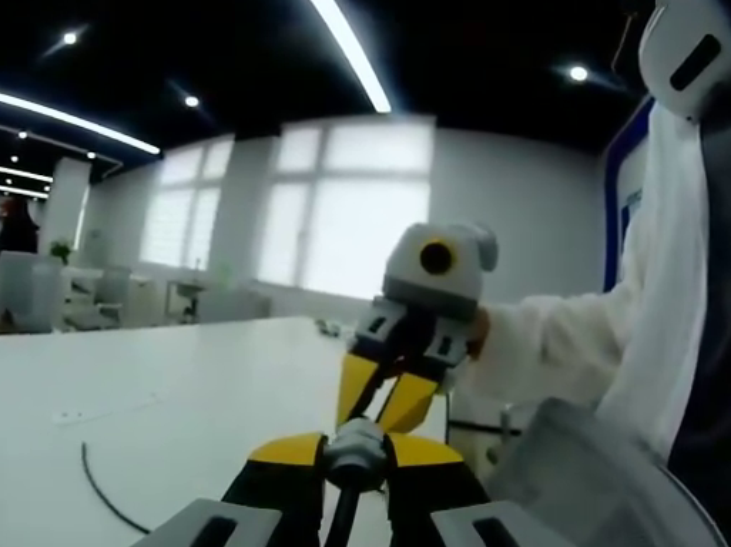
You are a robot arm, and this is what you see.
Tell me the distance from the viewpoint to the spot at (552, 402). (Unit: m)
about 0.25 m
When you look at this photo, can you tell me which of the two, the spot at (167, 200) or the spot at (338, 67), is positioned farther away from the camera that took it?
the spot at (167, 200)
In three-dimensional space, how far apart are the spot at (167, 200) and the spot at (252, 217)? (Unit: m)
about 1.56 m
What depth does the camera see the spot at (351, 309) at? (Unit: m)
about 2.53 m
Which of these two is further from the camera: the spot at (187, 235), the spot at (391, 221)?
the spot at (187, 235)
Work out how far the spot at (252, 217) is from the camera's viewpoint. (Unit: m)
about 2.87 m
